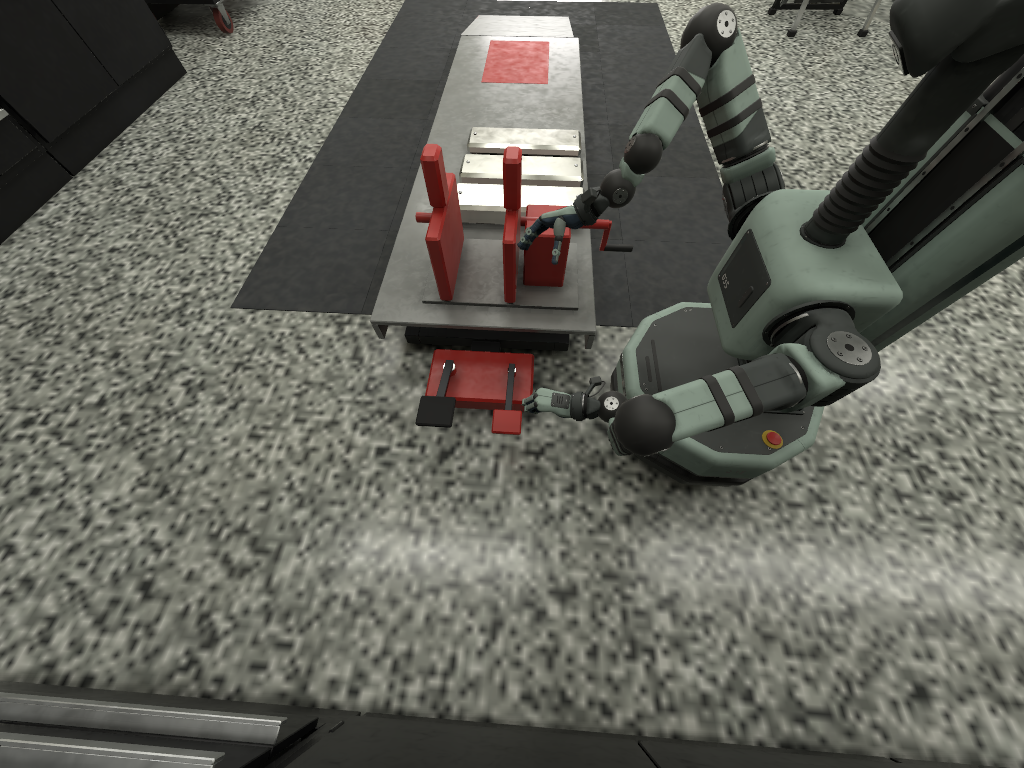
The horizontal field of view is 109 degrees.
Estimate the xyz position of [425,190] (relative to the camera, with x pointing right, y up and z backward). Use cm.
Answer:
(-34.8, 77.9, -147.6)

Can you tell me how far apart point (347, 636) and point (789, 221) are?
1.295 m

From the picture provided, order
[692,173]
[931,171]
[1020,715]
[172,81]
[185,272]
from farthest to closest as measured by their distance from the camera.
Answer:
1. [172,81]
2. [692,173]
3. [185,272]
4. [1020,715]
5. [931,171]

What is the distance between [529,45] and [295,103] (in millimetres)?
1437

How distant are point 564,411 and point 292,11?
4.157m

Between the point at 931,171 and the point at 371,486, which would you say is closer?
the point at 931,171

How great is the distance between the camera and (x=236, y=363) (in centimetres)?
130.2

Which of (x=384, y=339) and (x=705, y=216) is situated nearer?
(x=384, y=339)

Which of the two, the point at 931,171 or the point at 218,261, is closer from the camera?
the point at 931,171

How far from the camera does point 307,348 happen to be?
1.332 m

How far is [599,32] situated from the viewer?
269.1 centimetres

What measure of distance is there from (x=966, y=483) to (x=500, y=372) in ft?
4.671

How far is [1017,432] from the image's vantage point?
3.810 ft

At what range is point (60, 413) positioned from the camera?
1.210 metres

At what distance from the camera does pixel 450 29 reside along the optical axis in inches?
107.51

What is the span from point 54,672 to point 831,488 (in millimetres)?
2078

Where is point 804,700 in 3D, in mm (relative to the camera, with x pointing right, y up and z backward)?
(673, -728, -844)

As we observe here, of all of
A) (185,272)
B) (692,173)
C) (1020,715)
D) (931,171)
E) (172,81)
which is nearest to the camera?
(931,171)

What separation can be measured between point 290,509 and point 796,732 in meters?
1.360

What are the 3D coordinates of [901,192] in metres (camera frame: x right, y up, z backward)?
(0.626, 0.308, -0.589)

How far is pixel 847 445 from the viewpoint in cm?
114.3

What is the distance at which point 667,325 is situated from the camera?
1.067 m

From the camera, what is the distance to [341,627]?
36.12 inches
